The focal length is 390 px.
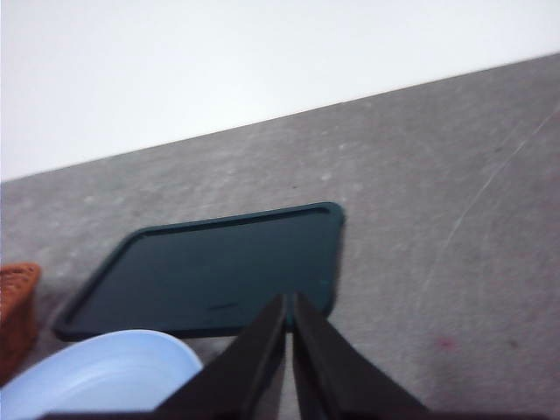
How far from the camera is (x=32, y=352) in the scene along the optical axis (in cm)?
35.7

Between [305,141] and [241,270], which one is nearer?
[241,270]

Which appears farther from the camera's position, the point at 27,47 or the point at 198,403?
the point at 27,47

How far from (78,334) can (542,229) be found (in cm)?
39.4

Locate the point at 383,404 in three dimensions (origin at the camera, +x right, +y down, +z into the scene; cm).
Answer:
(1.6, 3.3, 6.7)

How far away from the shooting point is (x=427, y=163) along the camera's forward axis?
0.442 m

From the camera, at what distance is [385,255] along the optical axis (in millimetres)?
332

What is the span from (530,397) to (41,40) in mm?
876

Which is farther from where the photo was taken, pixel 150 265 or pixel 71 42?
pixel 71 42

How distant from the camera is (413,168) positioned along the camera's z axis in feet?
1.446

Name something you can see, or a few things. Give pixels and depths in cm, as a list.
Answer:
- plate [106, 372]: 31.0 cm
- tray [211, 272]: 36.7 cm

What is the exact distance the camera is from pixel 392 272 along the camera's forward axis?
0.312 m

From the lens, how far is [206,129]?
2.540 feet

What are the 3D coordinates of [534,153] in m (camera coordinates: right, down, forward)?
(0.248, -0.056, 0.399)

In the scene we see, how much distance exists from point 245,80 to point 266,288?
492 millimetres

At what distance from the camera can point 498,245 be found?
0.305m

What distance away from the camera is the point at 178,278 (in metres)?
0.375

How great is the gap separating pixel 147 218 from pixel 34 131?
49.5 centimetres
